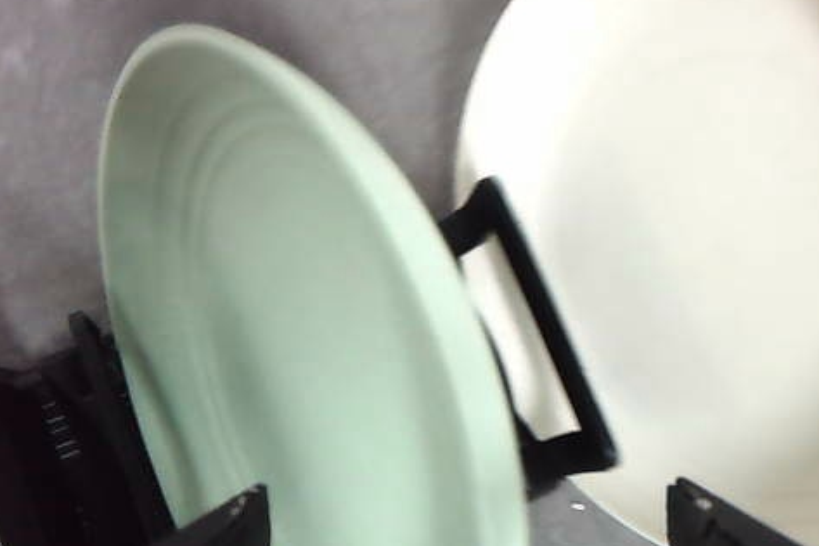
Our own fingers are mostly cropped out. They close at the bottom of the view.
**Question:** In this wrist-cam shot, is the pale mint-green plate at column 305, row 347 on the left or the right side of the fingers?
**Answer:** Left

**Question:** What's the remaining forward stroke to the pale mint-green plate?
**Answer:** Approximately 100 millimeters

